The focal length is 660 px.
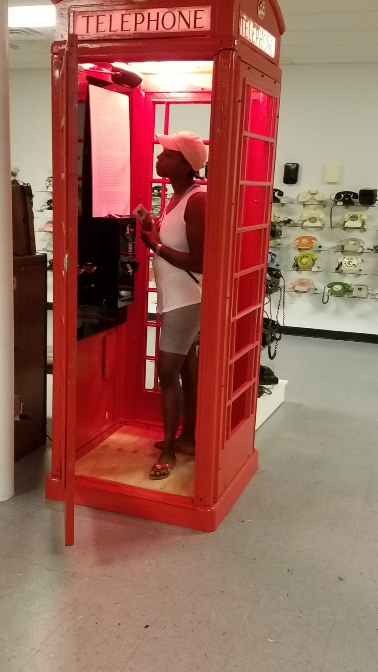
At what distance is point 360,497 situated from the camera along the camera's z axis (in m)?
3.49

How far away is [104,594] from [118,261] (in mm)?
1712

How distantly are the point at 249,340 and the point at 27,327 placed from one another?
1226mm

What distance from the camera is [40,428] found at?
386 centimetres

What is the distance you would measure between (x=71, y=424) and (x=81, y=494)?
69 centimetres

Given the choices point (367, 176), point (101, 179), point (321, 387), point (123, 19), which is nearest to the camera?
point (123, 19)

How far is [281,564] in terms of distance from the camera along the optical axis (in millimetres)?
2803

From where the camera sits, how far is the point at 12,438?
3.24m

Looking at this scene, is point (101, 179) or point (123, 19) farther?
point (101, 179)

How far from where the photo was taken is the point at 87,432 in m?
3.63

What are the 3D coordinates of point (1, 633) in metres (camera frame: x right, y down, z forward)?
(-0.66, 1.04, 2.26)

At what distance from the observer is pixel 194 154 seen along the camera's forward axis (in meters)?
3.13

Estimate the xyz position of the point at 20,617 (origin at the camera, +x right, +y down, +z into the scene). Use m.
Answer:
(-0.61, 1.02, 2.36)

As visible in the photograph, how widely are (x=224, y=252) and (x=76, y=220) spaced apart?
0.64 m

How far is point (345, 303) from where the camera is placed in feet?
24.3

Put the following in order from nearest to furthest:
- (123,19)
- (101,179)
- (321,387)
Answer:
(123,19), (101,179), (321,387)

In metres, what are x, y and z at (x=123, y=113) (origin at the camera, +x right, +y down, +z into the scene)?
(-0.35, -1.19, 3.52)

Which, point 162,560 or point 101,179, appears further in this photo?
point 101,179

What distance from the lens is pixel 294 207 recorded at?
7.49m

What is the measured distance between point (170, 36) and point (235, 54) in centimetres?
29

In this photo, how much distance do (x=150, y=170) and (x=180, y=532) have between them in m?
1.98

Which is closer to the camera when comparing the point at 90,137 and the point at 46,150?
the point at 90,137

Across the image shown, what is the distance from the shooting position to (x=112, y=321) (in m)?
3.71
